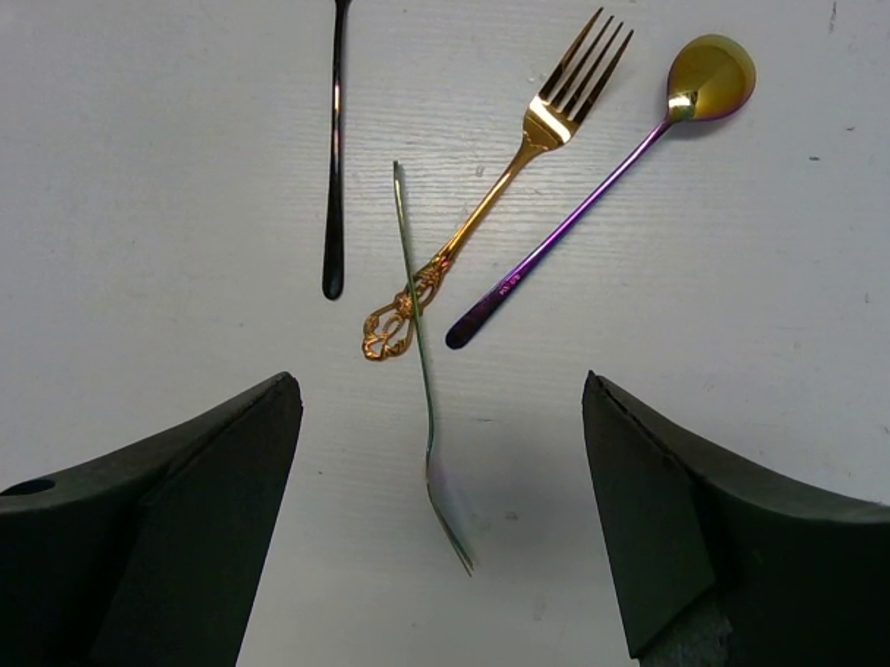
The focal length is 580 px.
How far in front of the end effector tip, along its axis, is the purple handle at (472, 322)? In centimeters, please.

Around 10.6 centimeters forward.

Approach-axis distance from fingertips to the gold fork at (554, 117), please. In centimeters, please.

18.1 centimeters.

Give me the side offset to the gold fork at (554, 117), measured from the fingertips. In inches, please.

Roughly 2.0 inches right for the gold fork at (554, 117).

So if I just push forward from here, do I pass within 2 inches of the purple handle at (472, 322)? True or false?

false

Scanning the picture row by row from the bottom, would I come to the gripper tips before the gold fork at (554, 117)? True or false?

True.

